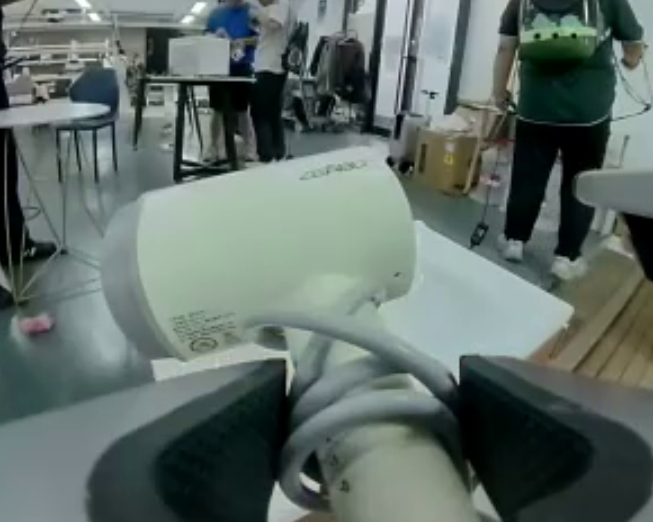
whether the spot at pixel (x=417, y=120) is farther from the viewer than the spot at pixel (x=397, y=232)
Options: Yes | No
Yes
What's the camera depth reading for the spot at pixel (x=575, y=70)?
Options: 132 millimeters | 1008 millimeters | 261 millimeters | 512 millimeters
1008 millimeters
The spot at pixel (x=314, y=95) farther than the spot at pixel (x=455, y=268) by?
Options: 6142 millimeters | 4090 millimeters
4090 millimeters
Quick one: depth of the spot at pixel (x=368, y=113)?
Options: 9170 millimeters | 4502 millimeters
4502 millimeters
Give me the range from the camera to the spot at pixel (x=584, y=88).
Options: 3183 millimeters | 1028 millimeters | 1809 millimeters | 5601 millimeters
1028 millimeters
